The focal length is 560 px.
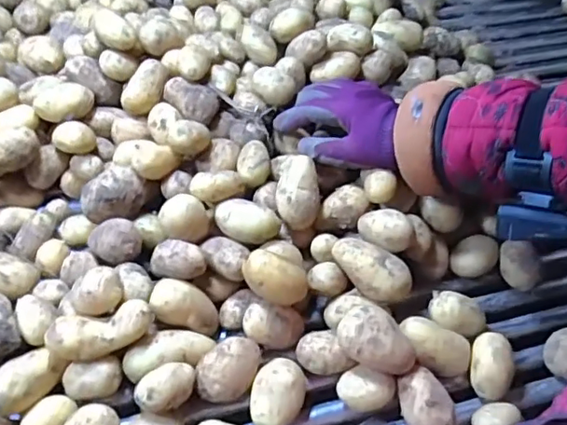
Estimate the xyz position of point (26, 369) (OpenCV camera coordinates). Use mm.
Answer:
(-203, 124, 446)

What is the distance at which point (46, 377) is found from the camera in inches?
17.72

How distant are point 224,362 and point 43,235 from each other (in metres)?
0.23

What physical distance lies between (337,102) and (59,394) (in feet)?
1.15

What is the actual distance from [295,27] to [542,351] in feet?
1.33

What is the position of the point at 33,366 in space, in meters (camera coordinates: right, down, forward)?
(-0.199, 0.123, 0.449)

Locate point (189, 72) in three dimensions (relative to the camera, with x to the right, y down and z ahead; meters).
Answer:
(-0.091, -0.137, 0.551)

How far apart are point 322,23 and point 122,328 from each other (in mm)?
398

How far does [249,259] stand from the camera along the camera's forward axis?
1.559ft

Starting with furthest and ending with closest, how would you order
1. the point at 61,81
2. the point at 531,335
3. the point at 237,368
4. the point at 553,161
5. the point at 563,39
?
1. the point at 563,39
2. the point at 61,81
3. the point at 531,335
4. the point at 237,368
5. the point at 553,161

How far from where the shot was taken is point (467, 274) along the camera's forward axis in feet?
1.77

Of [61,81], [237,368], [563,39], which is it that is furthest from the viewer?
[563,39]

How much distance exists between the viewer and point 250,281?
18.75 inches

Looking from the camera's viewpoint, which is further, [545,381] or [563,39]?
[563,39]

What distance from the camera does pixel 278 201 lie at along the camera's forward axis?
519mm

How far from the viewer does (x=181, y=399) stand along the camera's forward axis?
0.45 m

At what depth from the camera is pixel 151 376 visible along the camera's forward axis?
434mm

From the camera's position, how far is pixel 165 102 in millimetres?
568

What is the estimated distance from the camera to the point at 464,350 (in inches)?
18.58

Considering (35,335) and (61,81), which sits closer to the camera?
(35,335)

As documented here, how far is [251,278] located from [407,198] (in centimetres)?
17.2

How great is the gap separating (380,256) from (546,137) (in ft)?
0.53

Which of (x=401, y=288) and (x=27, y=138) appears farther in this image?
(x=27, y=138)
